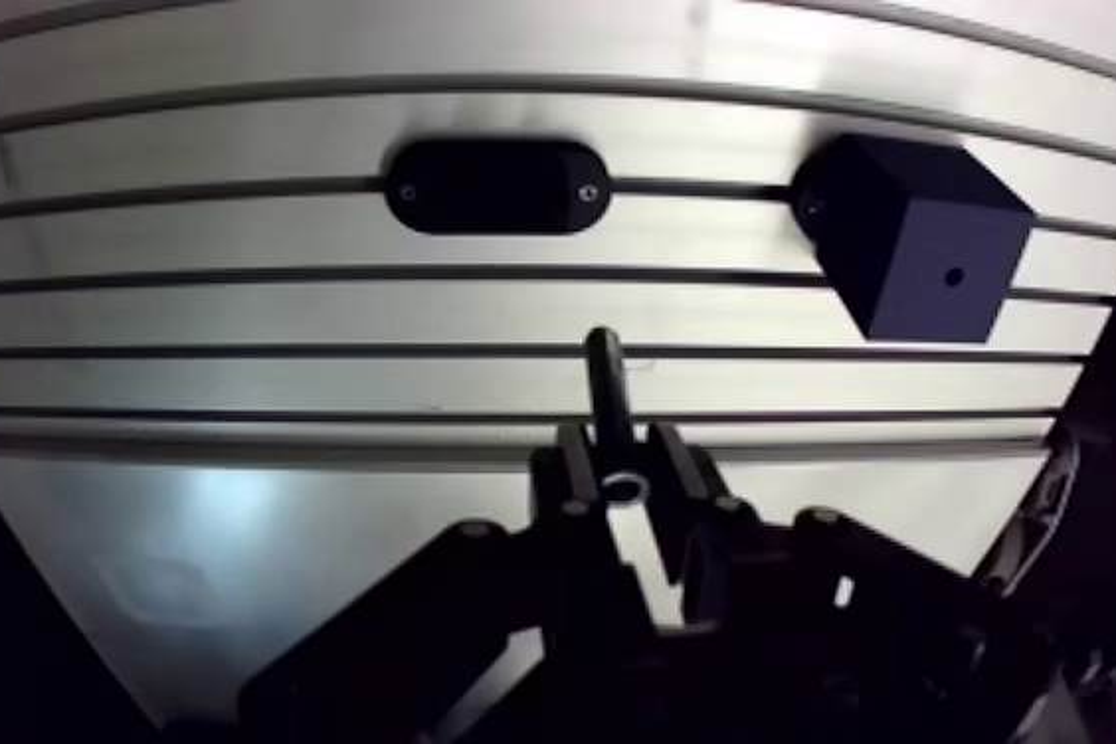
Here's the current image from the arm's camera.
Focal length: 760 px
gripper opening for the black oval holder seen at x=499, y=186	0.04 metres
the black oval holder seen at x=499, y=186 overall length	0.10 metres
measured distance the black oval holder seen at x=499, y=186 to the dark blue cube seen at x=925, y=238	0.19 metres
